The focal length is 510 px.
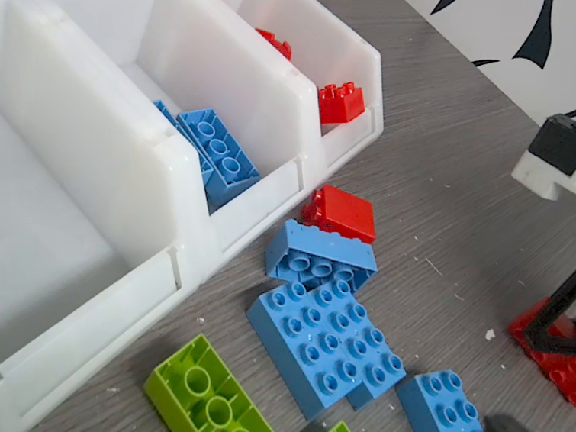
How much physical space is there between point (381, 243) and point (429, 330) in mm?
68

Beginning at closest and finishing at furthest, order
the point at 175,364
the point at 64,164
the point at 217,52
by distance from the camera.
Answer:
1. the point at 175,364
2. the point at 64,164
3. the point at 217,52

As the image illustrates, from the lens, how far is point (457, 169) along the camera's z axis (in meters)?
0.543

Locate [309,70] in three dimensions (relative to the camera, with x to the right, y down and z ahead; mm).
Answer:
(18, -123, 451)

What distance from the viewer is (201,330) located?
28.9 cm

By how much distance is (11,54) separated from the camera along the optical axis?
0.888ft

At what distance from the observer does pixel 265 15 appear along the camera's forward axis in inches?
17.83

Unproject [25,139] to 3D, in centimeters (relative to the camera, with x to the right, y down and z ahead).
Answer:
(-16.2, -4.5, 29.5)

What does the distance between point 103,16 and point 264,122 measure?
0.131m

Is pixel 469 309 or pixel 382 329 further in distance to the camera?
pixel 469 309

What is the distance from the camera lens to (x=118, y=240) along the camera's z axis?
0.923ft

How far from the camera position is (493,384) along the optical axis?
37.9cm

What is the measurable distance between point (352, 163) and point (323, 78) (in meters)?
0.075

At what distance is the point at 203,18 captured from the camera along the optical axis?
0.342m

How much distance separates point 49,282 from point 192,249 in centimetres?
7.7

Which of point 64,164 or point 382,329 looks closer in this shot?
point 64,164

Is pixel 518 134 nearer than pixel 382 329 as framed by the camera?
No

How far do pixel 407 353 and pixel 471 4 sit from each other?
2.082 feet

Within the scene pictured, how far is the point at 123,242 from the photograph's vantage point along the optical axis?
280 mm

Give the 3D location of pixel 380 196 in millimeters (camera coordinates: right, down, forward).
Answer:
(76, -18, 451)

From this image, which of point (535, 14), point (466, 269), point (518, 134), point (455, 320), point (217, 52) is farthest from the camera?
point (535, 14)

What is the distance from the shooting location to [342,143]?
1.271 ft

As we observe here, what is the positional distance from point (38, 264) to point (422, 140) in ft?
1.325
